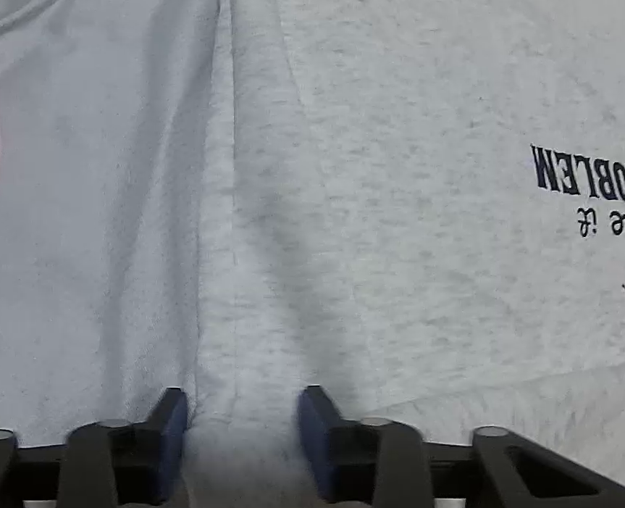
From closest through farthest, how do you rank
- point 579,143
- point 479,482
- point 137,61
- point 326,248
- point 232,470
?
1. point 479,482
2. point 232,470
3. point 326,248
4. point 137,61
5. point 579,143

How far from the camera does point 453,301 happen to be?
19.2 centimetres

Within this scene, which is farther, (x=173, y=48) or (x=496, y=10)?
(x=496, y=10)

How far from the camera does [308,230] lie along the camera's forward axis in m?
0.175

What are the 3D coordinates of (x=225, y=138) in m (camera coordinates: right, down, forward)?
(-0.030, -0.041, 0.187)

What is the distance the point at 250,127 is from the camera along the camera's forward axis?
0.602ft

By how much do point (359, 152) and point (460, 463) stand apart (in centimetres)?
13.3

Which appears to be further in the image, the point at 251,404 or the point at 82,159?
the point at 82,159

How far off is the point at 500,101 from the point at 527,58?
0.133ft

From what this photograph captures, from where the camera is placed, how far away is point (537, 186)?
216mm

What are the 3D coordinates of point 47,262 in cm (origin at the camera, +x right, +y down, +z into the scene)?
(-9.0, 0.3, 16.8)

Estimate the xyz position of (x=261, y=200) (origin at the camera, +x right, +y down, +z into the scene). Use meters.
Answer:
(-0.017, -0.018, 0.178)

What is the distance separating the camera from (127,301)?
0.170m

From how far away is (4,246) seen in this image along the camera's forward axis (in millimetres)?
167

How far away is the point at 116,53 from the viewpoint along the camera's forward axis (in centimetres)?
19.7

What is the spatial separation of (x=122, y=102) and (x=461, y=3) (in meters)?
0.174

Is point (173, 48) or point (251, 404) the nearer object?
point (251, 404)

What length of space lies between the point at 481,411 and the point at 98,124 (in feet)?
0.563

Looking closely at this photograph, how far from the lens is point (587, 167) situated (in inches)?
9.01

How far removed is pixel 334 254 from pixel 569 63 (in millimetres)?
183

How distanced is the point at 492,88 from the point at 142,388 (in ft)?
0.633

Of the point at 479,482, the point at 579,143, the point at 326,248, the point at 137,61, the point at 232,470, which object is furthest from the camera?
the point at 579,143

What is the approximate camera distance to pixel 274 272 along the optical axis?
0.558 ft
